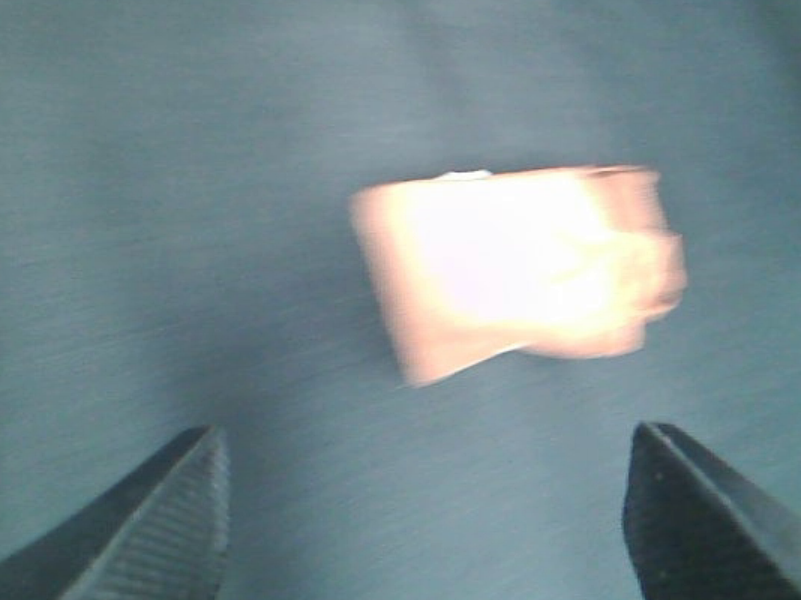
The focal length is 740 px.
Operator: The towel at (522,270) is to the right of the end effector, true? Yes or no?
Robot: yes
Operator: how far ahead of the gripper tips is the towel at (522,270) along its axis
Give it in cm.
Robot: 32.6
